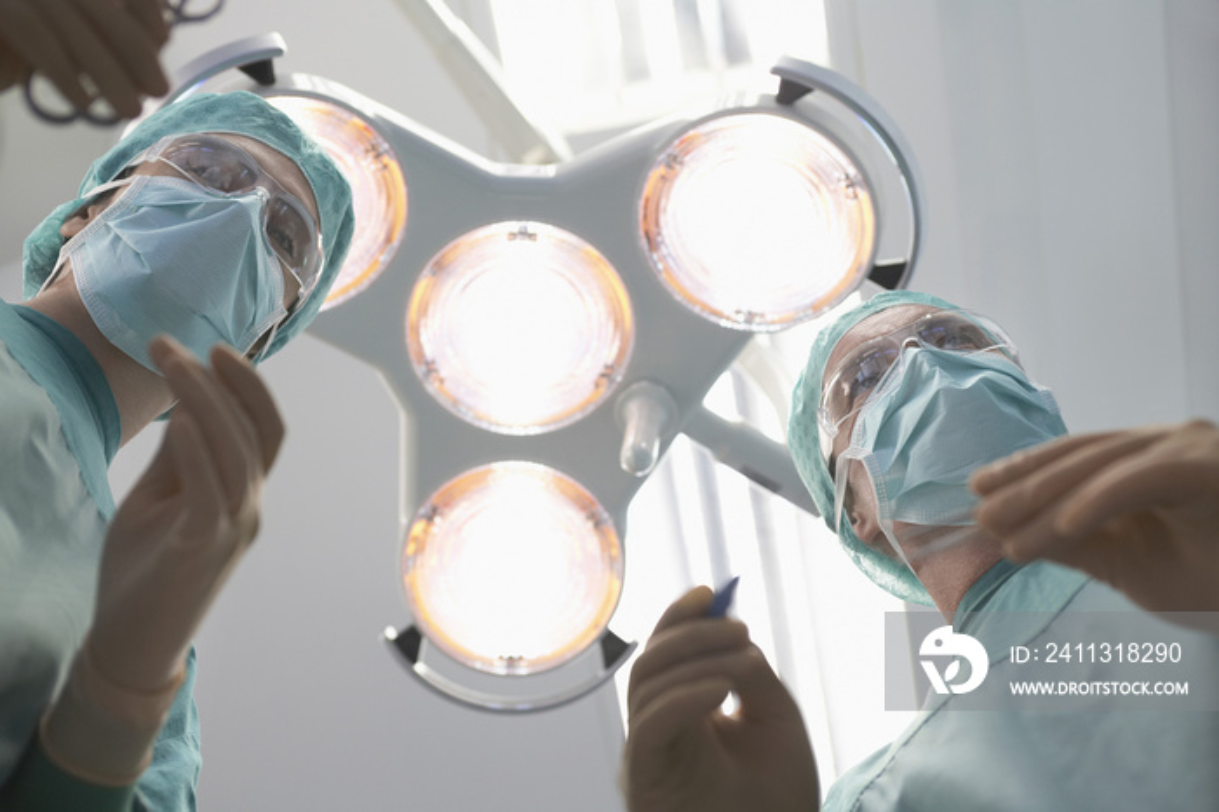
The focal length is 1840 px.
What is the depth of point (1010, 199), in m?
1.613
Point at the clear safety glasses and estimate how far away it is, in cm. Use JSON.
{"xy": [888, 351], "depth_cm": 137.6}
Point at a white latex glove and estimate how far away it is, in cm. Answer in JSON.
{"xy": [169, 551], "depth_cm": 90.7}
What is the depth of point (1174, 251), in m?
1.536
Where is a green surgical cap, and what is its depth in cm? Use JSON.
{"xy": [228, 122], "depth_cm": 134.4}
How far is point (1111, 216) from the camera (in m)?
1.577
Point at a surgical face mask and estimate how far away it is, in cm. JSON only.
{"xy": [178, 269], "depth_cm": 122.1}
